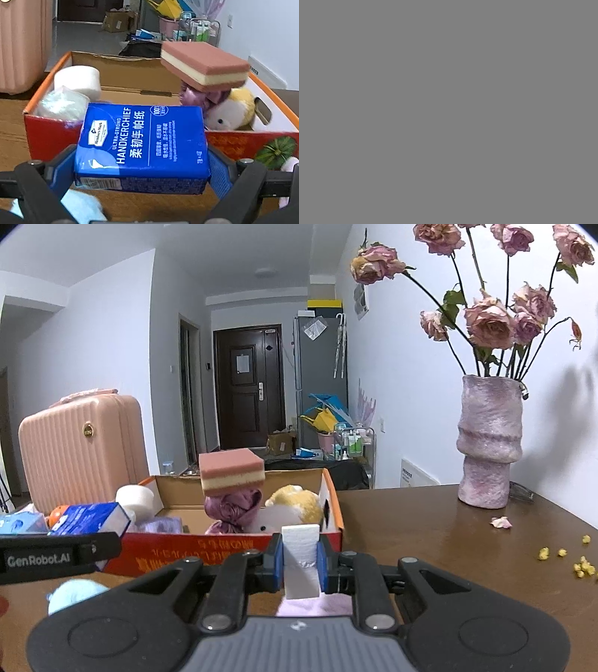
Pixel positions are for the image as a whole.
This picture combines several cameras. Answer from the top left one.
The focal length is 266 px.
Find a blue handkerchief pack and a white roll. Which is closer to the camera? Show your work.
Blue handkerchief pack: at (141, 142), depth ≈ 14.1 cm
White roll: at (77, 77), depth ≈ 30.8 cm
Compare the depths: 14.1 < 30.8
Answer: blue handkerchief pack
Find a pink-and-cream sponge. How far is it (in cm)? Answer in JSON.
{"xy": [205, 67], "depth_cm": 27.1}
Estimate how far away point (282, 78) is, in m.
1.14
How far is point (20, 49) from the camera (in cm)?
37.8
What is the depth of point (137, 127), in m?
0.15
